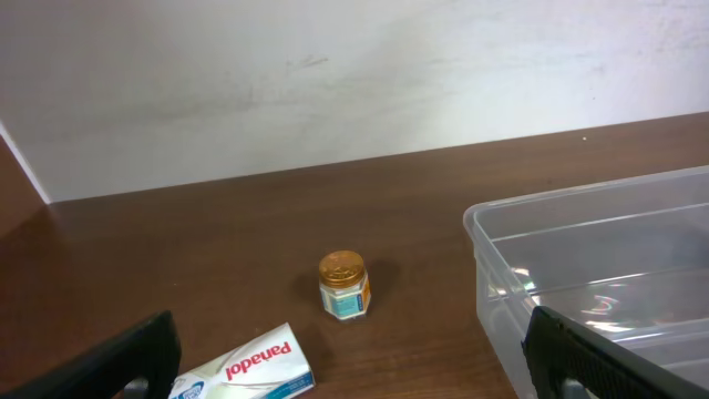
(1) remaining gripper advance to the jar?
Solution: 17.0 cm
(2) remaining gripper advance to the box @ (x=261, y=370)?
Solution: 10.8 cm
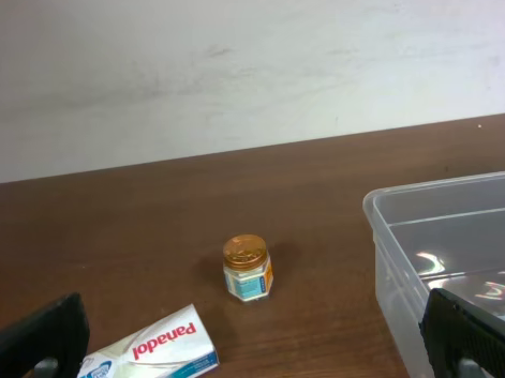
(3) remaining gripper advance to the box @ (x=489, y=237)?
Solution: 17.8 cm
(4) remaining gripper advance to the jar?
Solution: 17.1 cm
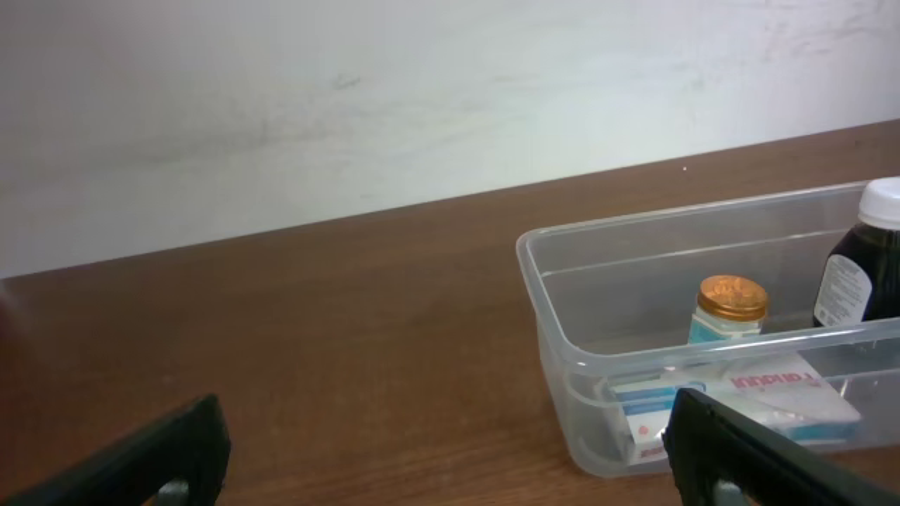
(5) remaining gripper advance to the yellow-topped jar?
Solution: 18.5 cm
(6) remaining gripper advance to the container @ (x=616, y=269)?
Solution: 21.7 cm
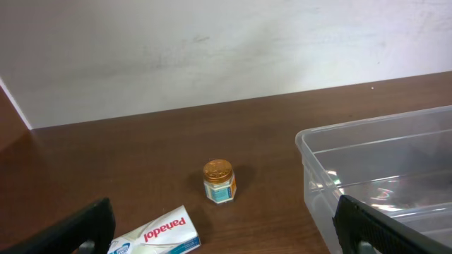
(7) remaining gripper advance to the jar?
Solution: 17.0 cm
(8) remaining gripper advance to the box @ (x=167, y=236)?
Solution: 10.7 cm
